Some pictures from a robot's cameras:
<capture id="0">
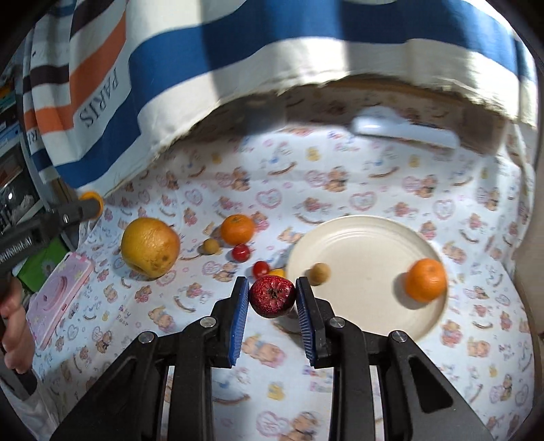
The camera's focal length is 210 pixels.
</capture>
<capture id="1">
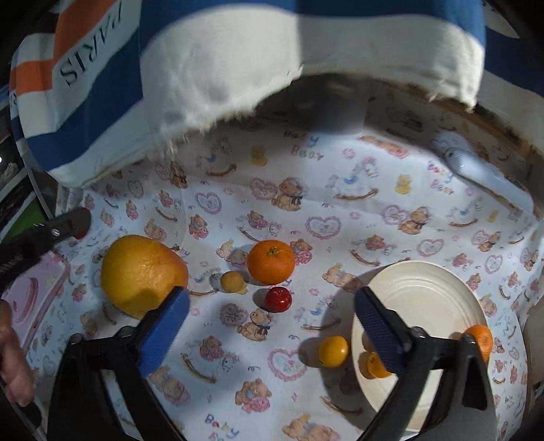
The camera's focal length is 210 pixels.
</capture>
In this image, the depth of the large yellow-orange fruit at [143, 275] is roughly 0.14m.
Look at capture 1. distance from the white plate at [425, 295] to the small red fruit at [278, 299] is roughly 0.18m
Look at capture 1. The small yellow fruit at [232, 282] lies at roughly 0.21m from the camera.
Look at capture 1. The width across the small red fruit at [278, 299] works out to 0.03m.
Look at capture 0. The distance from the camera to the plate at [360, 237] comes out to 0.27m.
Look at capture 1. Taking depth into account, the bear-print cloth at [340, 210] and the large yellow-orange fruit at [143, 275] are 0.19m apart.
